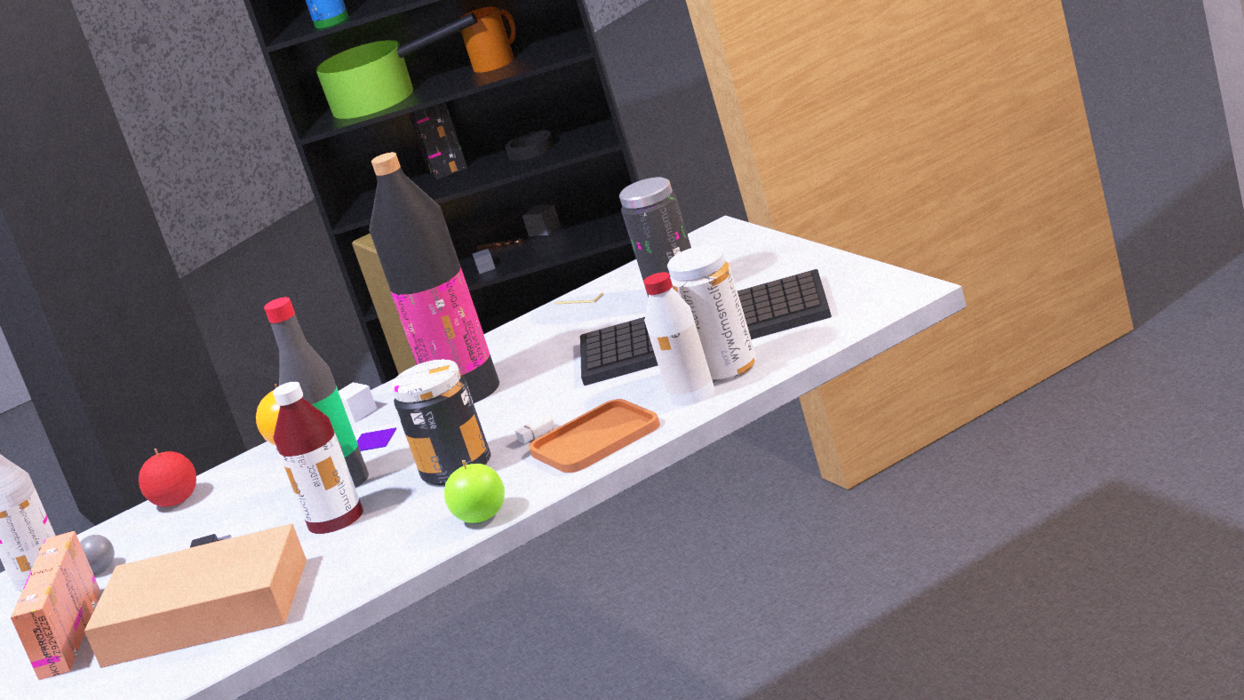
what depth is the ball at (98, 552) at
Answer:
~264 centimeters
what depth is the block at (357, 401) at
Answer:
~285 centimeters
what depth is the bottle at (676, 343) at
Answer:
~259 centimeters
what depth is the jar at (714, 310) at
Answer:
~261 centimeters
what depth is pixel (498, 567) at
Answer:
~393 centimeters
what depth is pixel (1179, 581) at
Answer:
~329 centimeters
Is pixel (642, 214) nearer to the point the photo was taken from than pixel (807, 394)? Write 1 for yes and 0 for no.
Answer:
1
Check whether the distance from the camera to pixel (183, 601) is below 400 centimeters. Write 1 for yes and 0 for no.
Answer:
1
